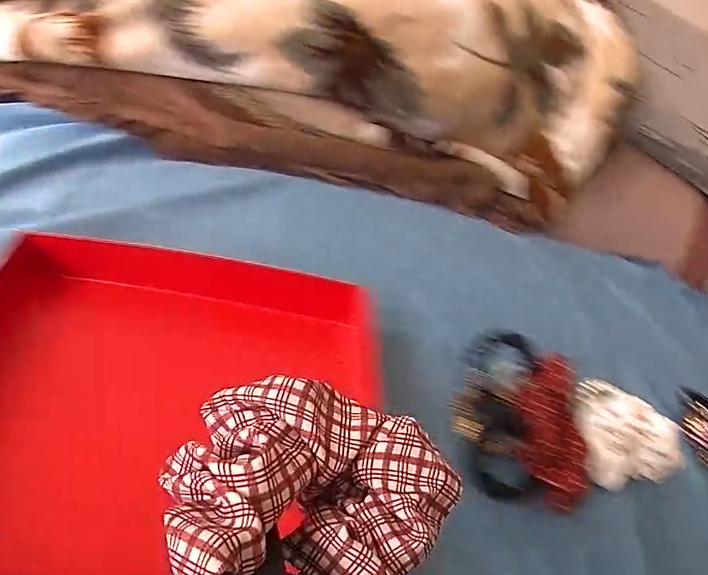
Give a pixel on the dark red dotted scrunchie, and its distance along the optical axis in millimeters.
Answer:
[550,433], 276 millimeters

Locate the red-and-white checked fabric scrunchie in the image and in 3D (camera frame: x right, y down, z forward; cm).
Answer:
(309, 482), at (-1.0, 4.5, 11.3)

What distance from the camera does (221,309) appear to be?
0.327 meters

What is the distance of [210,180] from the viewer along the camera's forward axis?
46.7 cm

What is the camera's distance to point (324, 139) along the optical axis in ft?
1.673

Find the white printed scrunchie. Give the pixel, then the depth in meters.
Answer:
(630, 433), 0.298 meters

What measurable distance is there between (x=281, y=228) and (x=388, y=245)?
0.311 feet

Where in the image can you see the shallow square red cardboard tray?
(36,311)

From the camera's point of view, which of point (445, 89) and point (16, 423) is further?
point (445, 89)

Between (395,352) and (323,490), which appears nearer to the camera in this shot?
(323,490)

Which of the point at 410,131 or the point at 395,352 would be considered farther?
the point at 410,131

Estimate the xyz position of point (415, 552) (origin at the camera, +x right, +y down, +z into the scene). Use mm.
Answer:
(17, 61, 111)

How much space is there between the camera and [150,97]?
48.5 centimetres

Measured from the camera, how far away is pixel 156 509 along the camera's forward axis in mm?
208

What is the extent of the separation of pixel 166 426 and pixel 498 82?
17.71 inches

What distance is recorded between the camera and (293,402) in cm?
12.1

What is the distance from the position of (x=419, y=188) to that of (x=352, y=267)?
0.182m

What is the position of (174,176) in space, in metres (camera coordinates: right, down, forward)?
(-0.163, -0.110, 0.459)

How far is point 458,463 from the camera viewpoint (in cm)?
29.3

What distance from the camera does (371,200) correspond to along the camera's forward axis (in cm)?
52.3

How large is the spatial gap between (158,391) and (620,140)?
55.8 cm
